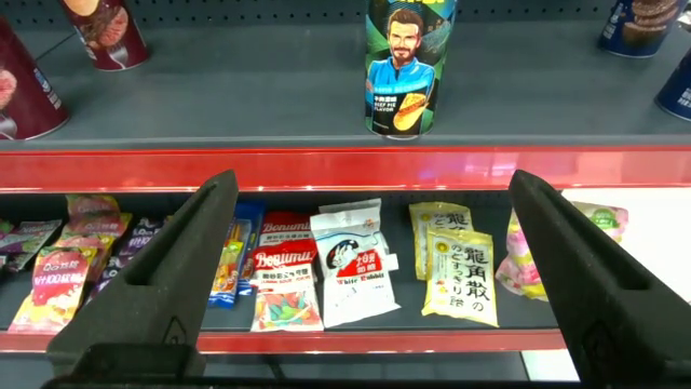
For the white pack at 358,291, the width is 12.2 cm.
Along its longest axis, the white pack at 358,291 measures 21.0 cm.
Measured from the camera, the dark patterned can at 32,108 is 32.6 cm away.
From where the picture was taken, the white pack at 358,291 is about 65.9 cm away.
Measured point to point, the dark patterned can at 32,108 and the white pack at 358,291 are 52.6 cm apart.
